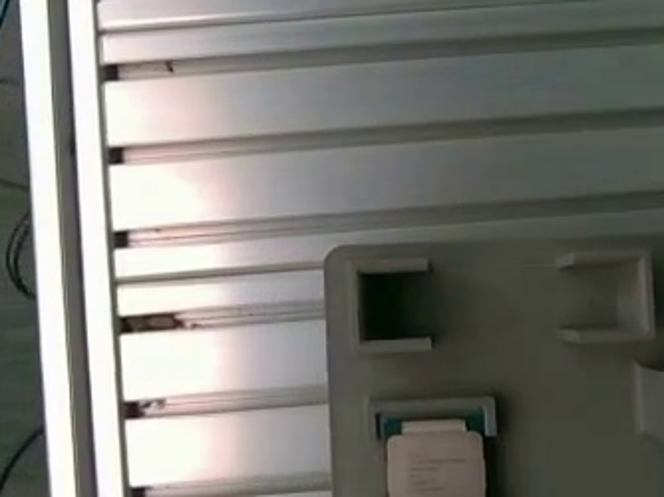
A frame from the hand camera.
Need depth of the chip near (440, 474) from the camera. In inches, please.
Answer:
13.4
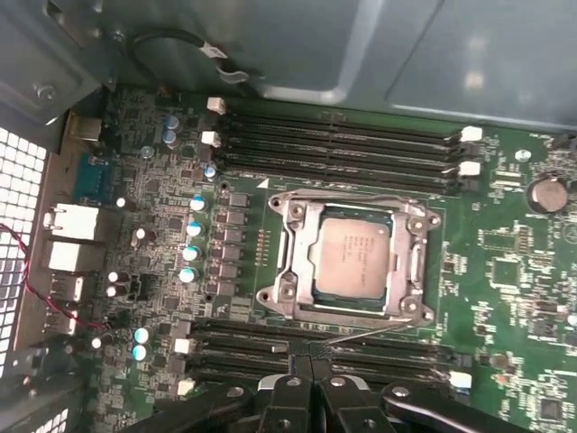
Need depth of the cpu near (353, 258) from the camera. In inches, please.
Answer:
8.1
